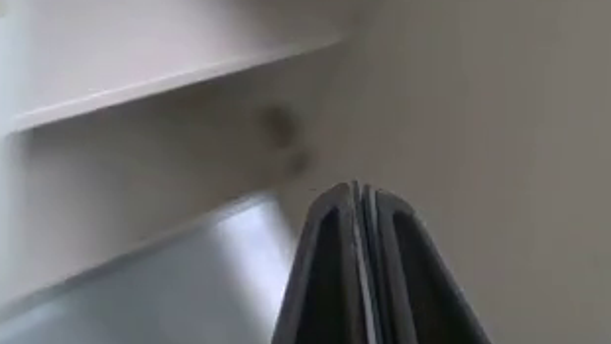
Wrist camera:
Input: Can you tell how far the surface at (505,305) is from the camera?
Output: 71.5 centimeters
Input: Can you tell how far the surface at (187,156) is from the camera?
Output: 90.3 centimeters
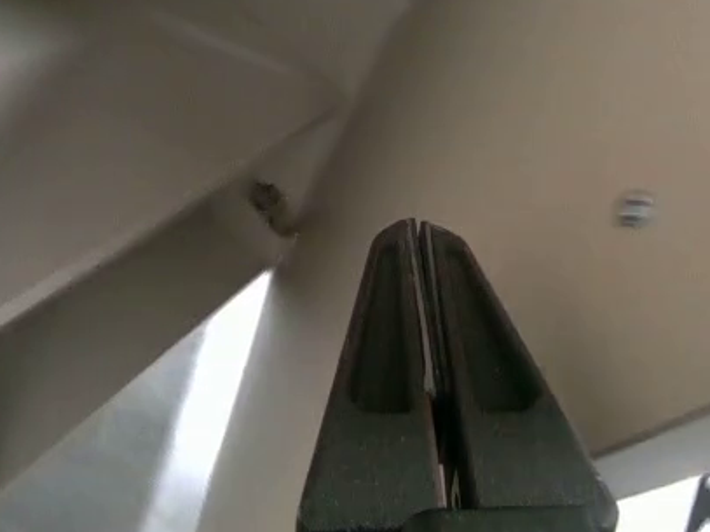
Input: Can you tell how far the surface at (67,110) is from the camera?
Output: 40.4 centimeters
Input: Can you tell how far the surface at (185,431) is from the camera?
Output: 73.2 centimeters
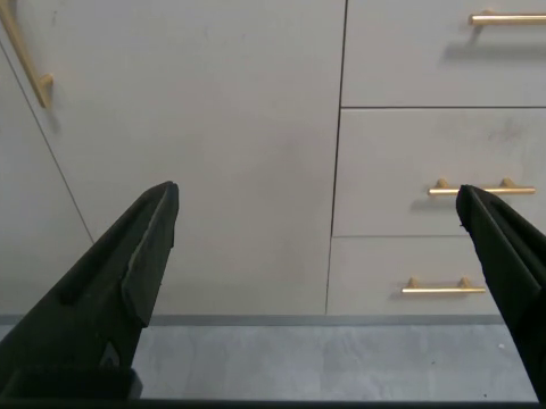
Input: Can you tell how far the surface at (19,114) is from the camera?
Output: 45.1 centimeters
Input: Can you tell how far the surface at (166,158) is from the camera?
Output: 47.7 centimeters
